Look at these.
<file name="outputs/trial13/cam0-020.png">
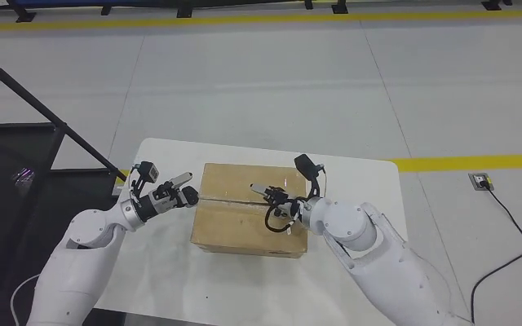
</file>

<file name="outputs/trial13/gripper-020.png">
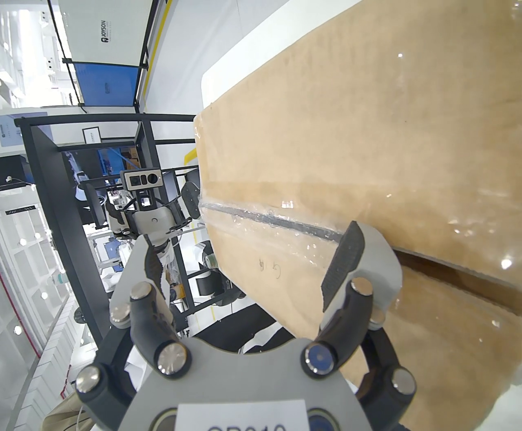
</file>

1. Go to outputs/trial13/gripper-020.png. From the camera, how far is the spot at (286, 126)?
13.6 cm
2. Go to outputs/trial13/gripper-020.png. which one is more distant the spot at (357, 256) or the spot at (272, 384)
The spot at (357, 256)
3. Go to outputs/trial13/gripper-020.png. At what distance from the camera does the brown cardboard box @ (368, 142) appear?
9.3 cm
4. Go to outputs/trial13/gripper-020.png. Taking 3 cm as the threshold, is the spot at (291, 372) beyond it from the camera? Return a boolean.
True
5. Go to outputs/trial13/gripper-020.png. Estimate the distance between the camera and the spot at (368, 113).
9.0 cm
